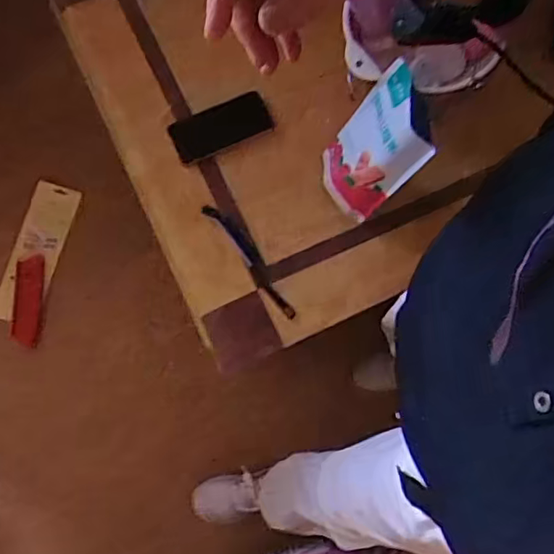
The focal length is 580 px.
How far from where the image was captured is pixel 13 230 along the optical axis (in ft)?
4.92

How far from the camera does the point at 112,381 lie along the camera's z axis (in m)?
1.37

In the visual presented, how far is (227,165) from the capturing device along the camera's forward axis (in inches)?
39.51

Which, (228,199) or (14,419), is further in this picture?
(14,419)

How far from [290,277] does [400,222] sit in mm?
209

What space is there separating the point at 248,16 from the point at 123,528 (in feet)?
4.38

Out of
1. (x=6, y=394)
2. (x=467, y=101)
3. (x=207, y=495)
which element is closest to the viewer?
(x=467, y=101)

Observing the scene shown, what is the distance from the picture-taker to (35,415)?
134.7 centimetres

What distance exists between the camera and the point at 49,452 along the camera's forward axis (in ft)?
4.45

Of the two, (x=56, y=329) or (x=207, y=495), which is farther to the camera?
(x=56, y=329)

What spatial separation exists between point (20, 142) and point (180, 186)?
74.6 centimetres

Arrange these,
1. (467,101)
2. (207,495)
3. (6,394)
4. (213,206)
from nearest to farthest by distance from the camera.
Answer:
(467,101), (213,206), (207,495), (6,394)

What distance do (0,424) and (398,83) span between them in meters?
1.13

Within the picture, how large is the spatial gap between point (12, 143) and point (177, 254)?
802 millimetres

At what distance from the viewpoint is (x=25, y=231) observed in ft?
4.68

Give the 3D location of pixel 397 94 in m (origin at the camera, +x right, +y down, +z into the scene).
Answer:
(0.168, -0.255, 0.812)

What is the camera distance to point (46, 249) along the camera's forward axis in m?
1.45

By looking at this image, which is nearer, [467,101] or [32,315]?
[467,101]

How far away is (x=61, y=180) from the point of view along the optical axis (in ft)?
4.96

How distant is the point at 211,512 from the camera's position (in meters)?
1.21

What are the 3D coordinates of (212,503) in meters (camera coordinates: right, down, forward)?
(-0.136, 0.474, 1.214)

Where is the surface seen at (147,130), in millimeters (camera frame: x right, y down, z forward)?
(-213, -242, 958)

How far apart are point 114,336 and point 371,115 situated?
80.9cm
